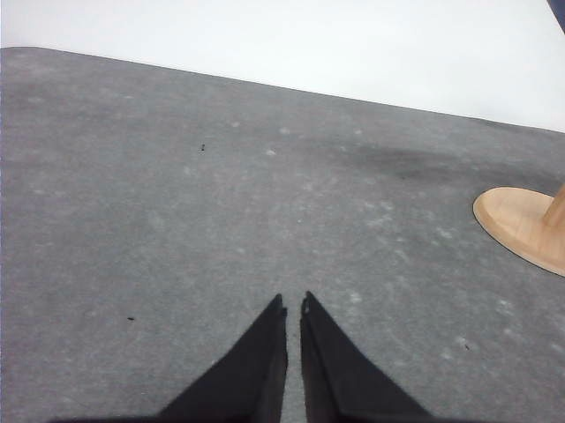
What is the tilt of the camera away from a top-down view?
Approx. 57 deg.
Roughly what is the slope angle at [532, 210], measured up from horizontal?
Approx. 2 deg.
